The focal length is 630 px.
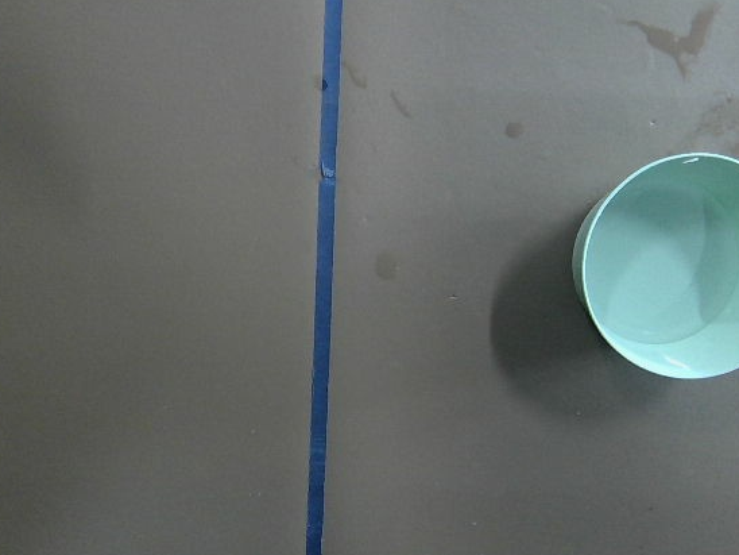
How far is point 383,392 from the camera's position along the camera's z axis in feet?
1.23

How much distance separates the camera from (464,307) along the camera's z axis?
37.2cm

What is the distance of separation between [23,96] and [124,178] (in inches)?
2.85

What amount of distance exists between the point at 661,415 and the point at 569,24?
236mm

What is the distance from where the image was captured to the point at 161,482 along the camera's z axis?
0.37 m

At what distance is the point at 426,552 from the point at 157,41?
33.9 centimetres

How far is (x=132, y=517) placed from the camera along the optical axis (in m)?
0.37

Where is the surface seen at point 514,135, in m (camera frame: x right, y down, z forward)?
(0.083, -0.082, 0.364)

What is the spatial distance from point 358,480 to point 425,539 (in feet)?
0.18

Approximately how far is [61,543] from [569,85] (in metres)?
0.40

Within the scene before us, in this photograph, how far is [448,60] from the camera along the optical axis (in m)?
0.36

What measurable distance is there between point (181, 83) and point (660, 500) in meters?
0.38

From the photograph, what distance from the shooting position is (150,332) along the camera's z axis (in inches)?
14.27

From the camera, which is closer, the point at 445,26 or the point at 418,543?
the point at 445,26

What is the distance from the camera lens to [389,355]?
1.220 feet

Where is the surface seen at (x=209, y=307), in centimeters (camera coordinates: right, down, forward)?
(-9.3, 1.7, 36.3)

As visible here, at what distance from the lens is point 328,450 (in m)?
0.38

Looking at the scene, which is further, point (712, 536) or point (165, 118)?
point (712, 536)

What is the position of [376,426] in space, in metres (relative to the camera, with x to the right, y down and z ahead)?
(0.004, 0.088, 0.376)

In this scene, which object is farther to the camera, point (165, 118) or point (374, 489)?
point (374, 489)

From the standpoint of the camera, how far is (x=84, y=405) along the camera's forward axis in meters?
0.36
